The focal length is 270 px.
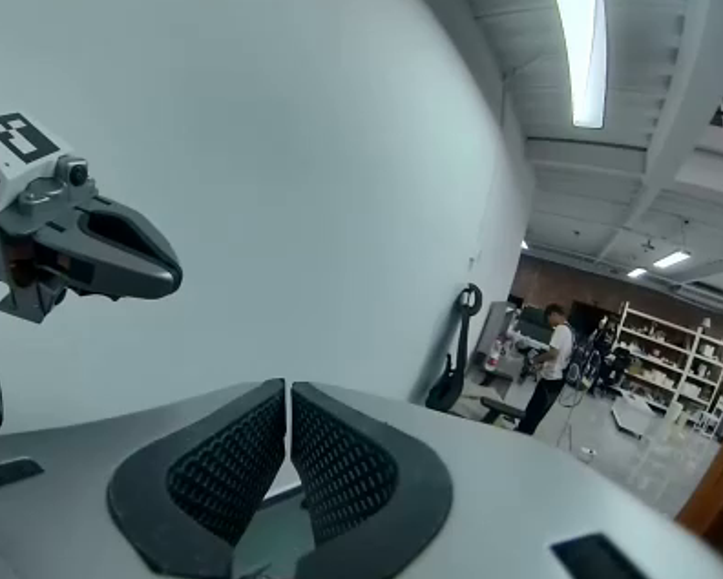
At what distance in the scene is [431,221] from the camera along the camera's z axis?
1.18 metres

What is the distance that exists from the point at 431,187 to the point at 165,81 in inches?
39.62

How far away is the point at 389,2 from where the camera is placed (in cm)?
61.7

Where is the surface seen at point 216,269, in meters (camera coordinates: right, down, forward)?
(-0.306, -0.036, 0.532)

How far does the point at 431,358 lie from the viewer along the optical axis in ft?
5.84

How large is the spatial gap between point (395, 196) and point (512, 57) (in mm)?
1425

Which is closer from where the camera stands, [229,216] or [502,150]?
[229,216]

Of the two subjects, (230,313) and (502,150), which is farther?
(502,150)

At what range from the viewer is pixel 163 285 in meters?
0.15

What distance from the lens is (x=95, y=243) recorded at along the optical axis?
0.12 meters

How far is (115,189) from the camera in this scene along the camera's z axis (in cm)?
32.6

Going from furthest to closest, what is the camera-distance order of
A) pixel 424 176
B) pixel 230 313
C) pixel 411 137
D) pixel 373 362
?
pixel 373 362 > pixel 424 176 > pixel 411 137 > pixel 230 313

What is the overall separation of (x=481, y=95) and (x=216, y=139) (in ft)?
4.85

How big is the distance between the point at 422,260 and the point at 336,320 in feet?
1.72

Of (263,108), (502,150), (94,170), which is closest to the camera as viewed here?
(94,170)

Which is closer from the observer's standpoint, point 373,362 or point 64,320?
point 64,320

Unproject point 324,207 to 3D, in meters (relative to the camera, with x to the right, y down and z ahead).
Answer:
(-0.094, -0.216, 0.701)

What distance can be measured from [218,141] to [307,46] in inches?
13.10

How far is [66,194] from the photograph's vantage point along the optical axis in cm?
11.4

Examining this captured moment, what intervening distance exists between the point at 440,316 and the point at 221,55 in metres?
1.58

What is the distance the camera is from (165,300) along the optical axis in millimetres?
467

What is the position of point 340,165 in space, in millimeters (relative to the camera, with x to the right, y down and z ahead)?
(-47, -332, 694)

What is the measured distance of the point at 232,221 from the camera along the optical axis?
0.52 metres
